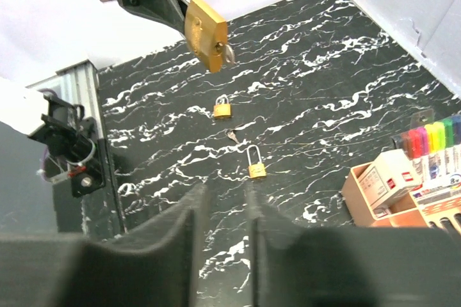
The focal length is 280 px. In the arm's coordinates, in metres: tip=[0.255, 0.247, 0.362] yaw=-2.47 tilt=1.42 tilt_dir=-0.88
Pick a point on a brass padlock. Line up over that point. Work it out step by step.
Brass padlock: pixel (205, 30)
Where the gripper would land: (268, 278)
Offset right in the picture ≈ -0.018 m
Offset up in the picture ≈ 0.140 m
Picture right, in the arm's axes = (cos(yaw), sin(yaw)) = (cos(-2.47), sin(-2.47)) = (-0.783, -0.622)
Picture up, in the arm's axes = (-sin(yaw), cos(yaw)) = (0.622, -0.783)
Move = offset right × picture right + offset up × picture up = -0.018 × (-0.783, -0.622) + 0.140 × (0.622, -0.783) = (0.101, -0.098) m
Target = tip + move = (0.255, 0.247) + (0.101, -0.098) = (0.356, 0.149) m
Length of the move = √(0.101² + (-0.098)²) = 0.141 m
Lined up before the move (within 0.02 m)? 0.141 ≥ 0.02, so no
